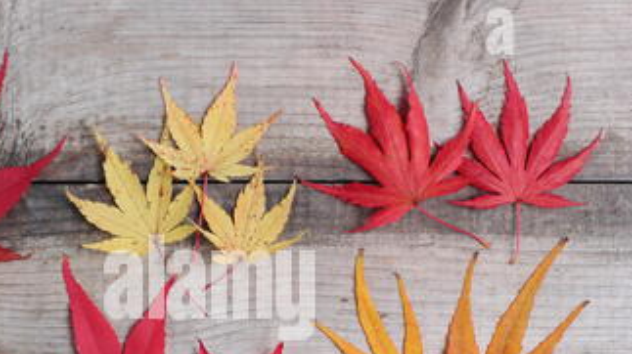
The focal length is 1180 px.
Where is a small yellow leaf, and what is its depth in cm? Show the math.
Pixel: (210, 137)
Endpoints: (151, 149), (278, 114)
Size in the image = √((278 - 151)² + (149 - 114)²) = 132 px
Actual size ≈ 4.2 cm
Distance = focal length × actual size / size in the image = 1180 × 4.2 / 132 = 37.5 cm
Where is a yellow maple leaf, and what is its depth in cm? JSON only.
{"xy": [386, 353], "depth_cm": 37.8}
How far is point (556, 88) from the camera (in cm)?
38.4
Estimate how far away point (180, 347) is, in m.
0.381
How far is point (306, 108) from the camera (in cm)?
38.4
